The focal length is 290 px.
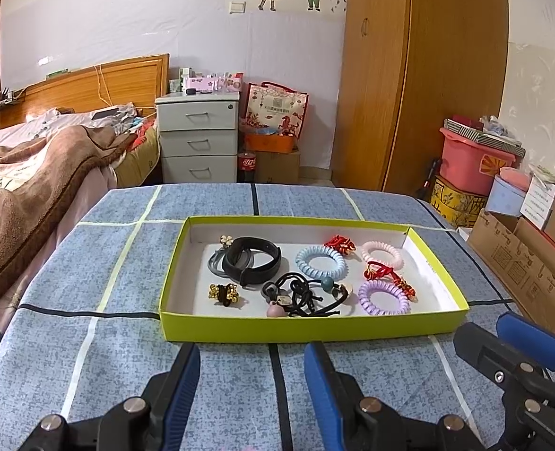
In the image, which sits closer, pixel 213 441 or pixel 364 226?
pixel 213 441

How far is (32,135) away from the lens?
46.33 inches

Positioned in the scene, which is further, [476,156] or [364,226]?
[476,156]

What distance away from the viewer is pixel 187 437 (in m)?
0.140

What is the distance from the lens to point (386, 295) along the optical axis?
0.275 meters

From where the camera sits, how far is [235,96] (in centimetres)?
126.9

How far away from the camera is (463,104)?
38.20 inches

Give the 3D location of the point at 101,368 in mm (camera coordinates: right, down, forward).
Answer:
(-132, 104, 170)

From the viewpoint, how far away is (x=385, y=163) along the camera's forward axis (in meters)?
1.132

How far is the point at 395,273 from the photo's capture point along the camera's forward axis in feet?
0.973

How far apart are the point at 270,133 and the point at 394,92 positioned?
79.0 centimetres

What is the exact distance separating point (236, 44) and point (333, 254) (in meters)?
1.676

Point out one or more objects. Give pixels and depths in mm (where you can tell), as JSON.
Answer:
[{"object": "shallow yellow-green box", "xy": [312, 327], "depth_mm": 207}, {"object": "blue coil hair tie", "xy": [321, 261]}, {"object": "gold clip", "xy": [224, 294], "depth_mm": 242}, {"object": "black band", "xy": [253, 261]}]

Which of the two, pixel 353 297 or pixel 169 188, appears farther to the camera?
pixel 169 188

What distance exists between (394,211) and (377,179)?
785mm

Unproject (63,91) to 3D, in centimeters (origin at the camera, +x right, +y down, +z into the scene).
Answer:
(-134.2, -95.8, 137.6)

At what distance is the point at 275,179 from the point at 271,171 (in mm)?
62

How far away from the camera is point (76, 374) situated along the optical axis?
158mm
